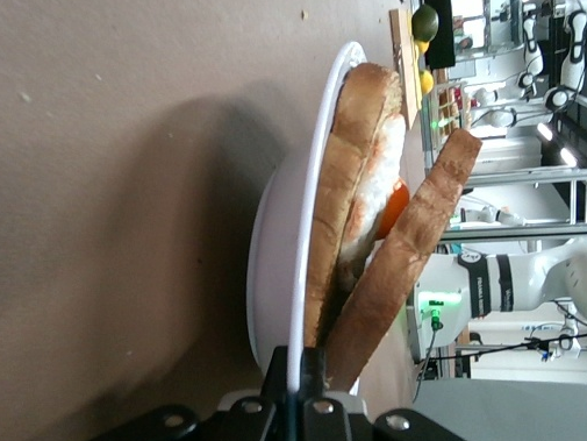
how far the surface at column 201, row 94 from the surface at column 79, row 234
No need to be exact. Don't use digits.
Nine centimetres
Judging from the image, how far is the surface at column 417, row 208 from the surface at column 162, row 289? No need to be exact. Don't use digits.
Ten centimetres
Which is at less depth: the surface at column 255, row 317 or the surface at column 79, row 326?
The surface at column 79, row 326
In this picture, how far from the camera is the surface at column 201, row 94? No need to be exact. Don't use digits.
Nineteen centimetres
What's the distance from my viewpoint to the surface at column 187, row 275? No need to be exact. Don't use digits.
Seventeen centimetres
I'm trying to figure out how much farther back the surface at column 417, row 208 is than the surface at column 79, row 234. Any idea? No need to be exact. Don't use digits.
Four centimetres
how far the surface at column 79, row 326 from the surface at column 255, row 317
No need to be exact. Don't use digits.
Six centimetres
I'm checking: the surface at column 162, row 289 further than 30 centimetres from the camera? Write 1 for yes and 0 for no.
0
